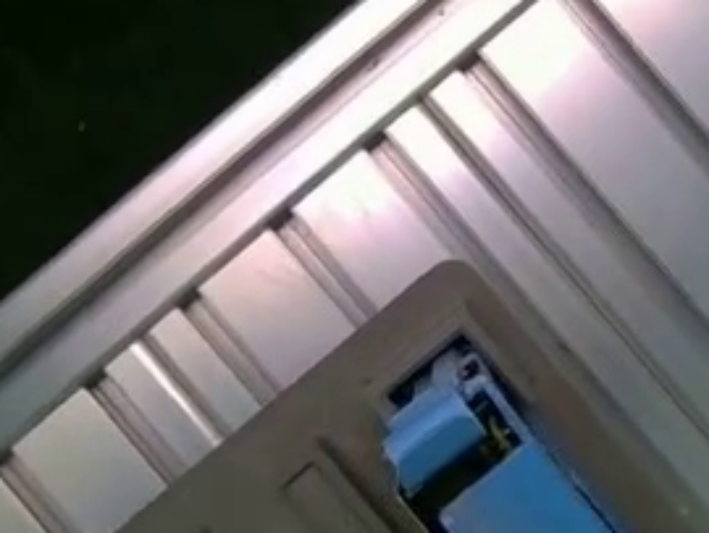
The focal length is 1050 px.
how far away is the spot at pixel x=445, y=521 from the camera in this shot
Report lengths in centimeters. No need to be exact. Roughly 18 centimeters from the viewpoint.
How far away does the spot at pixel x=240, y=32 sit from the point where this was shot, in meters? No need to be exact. Close to 1.12 meters.
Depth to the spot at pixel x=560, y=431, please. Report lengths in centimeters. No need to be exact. Its depth is about 32 centimeters.
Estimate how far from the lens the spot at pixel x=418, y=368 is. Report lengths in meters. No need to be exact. Close to 0.30 meters.
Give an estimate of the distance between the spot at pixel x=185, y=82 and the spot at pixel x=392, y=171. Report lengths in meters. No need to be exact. Estimated: 0.83 meters.
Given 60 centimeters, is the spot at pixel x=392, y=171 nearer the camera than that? Yes
